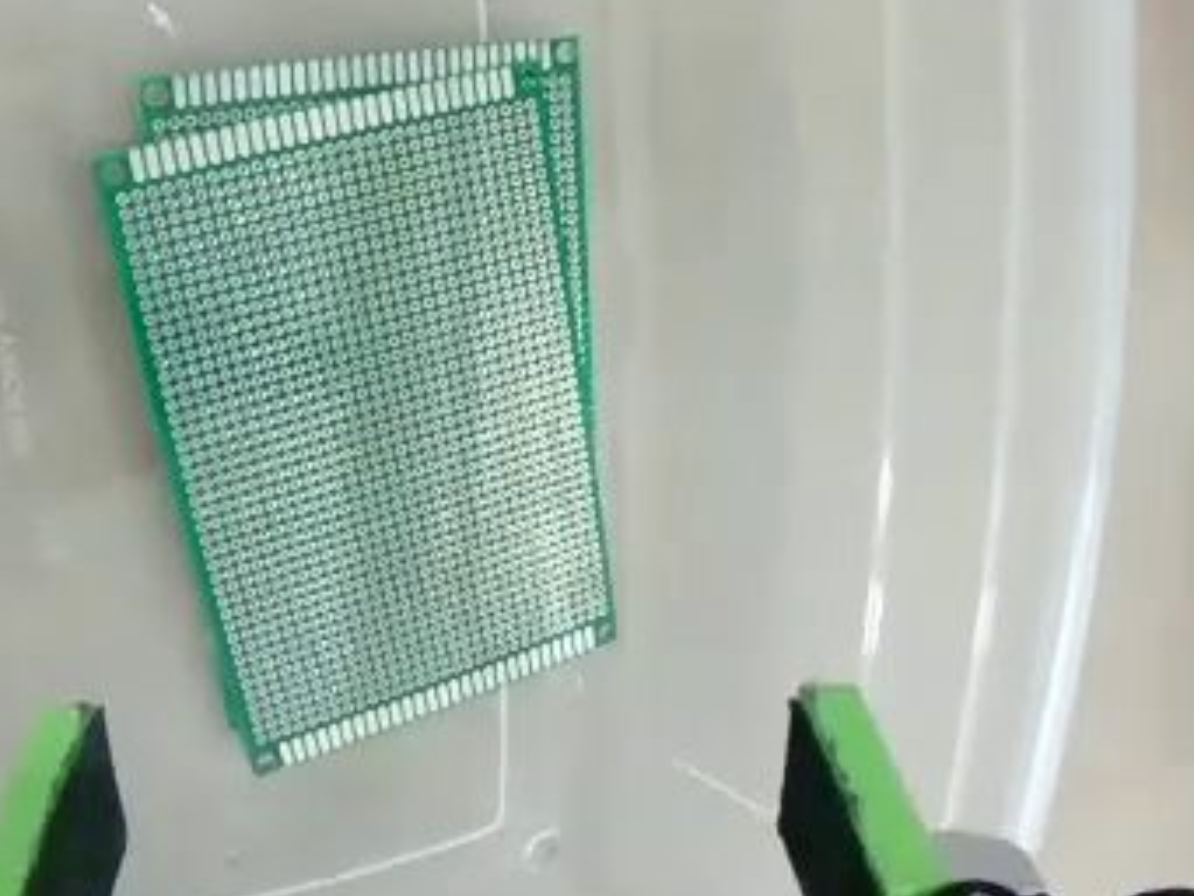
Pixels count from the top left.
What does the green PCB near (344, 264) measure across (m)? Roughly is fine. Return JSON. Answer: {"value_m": 0.08}
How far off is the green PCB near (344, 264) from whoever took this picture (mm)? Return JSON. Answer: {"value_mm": 218}
